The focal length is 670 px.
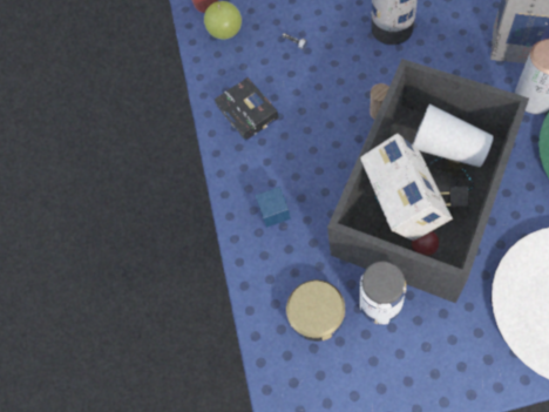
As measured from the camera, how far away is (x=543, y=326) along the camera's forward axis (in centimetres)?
95.5

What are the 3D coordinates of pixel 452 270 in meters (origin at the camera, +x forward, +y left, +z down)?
(0.885, -0.236, 0.086)

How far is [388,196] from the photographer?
36.27 inches

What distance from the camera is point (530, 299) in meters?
0.97

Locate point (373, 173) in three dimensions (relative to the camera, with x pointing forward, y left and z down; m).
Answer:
(0.945, -0.140, -0.046)

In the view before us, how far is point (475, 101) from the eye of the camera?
1.02 m

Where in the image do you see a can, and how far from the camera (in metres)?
[544,74], 0.991 metres

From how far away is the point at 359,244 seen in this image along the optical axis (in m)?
0.94

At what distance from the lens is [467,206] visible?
1.00 metres

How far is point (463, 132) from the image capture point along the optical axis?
986 millimetres

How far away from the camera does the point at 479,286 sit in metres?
0.99
